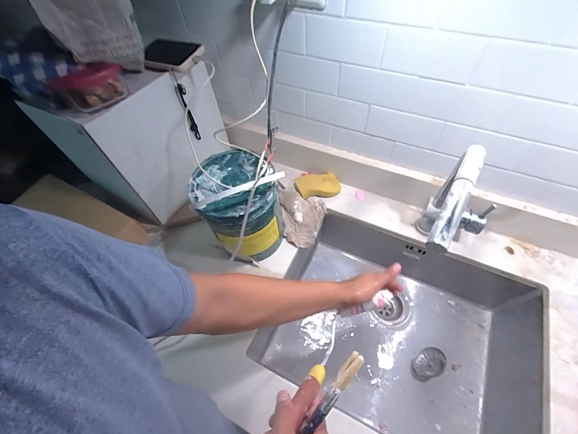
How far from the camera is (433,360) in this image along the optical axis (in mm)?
702

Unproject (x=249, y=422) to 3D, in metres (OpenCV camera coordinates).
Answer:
(-0.072, 0.377, 0.498)

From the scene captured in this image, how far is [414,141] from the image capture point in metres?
0.596

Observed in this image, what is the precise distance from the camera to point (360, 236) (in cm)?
85.6

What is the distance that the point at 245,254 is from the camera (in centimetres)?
62.5

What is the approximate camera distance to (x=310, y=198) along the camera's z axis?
74.8 centimetres

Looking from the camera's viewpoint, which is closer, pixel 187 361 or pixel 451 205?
pixel 451 205

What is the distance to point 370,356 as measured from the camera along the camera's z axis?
73.9 centimetres

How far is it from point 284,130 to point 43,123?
52.9 centimetres

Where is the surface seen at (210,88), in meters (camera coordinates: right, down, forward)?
(-0.162, -0.265, 0.559)

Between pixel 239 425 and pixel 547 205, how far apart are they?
0.764 m

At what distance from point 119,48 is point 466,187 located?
2.142 ft

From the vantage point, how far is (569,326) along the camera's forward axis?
1.798ft

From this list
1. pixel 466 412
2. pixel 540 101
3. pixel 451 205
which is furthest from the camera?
pixel 466 412

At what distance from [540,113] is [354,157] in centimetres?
35.2

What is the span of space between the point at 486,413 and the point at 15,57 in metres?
1.208

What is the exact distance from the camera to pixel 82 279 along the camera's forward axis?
0.206 meters

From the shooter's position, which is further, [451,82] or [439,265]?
[439,265]

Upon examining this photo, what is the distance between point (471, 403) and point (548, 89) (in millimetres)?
698

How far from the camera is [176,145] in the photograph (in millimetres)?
642

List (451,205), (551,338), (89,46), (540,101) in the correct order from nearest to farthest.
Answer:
(451,205) → (540,101) → (89,46) → (551,338)

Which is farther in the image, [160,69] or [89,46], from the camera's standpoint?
[160,69]

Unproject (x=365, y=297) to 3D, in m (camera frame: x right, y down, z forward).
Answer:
(0.138, 0.145, 0.490)
